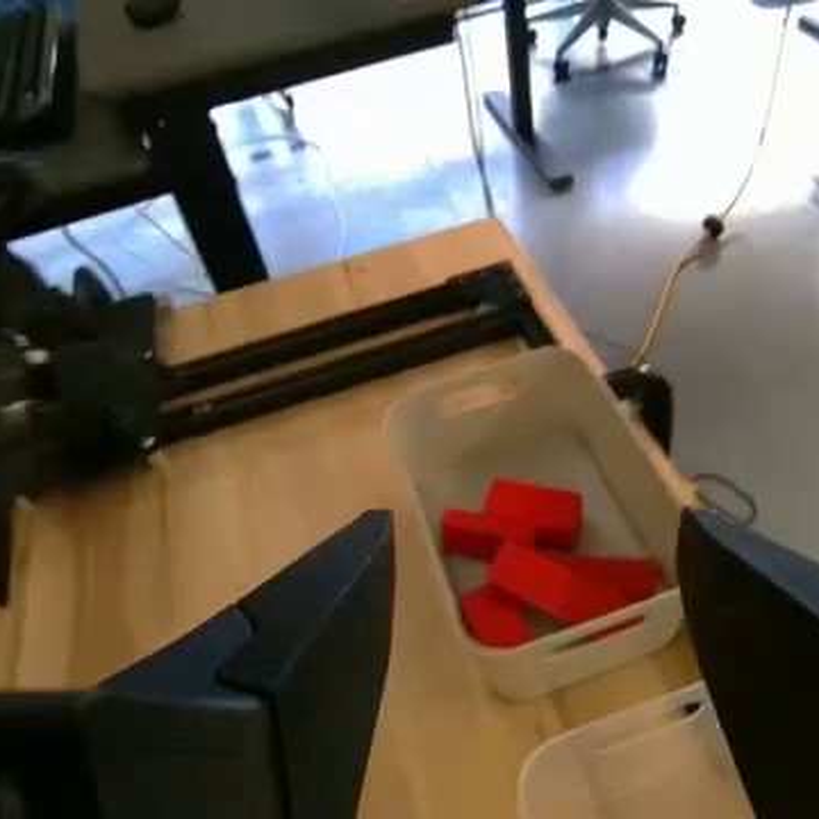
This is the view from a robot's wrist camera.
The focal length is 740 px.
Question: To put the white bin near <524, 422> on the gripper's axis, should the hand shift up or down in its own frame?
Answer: down

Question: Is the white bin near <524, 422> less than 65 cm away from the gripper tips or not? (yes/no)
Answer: Yes.

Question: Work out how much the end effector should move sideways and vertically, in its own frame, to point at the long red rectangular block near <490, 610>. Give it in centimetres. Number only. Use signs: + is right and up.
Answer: [-0.3, -21.1]

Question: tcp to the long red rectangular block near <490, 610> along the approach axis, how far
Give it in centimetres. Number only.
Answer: 27.4

